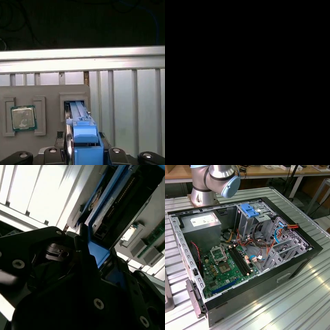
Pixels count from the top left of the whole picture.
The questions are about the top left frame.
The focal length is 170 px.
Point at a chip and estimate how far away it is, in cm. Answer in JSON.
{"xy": [22, 118], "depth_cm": 25.3}
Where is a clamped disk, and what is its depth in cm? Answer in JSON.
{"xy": [85, 137], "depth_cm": 11.8}
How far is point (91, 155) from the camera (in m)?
0.112
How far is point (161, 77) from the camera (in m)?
0.280
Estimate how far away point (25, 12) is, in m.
1.099
